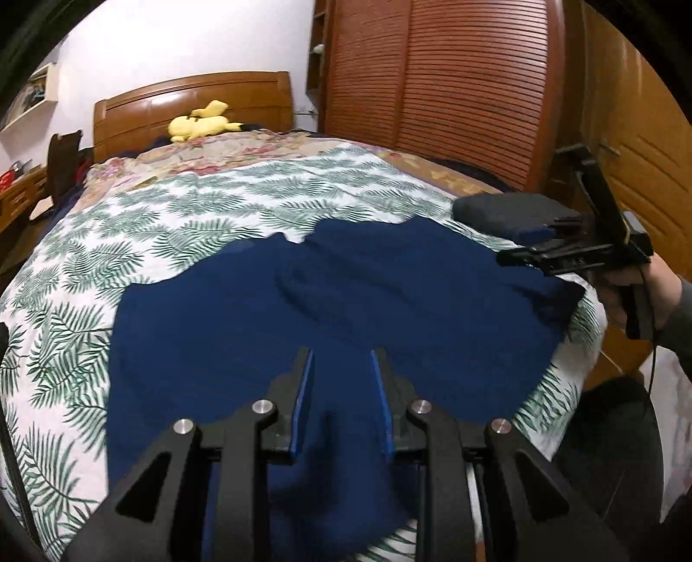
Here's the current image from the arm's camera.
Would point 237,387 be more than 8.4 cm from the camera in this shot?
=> yes
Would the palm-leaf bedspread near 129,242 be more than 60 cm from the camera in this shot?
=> no
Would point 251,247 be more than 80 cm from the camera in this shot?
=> no
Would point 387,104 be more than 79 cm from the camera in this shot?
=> yes
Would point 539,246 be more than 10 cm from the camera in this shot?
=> yes
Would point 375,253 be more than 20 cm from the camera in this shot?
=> yes
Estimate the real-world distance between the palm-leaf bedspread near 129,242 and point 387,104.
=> about 123.0 cm
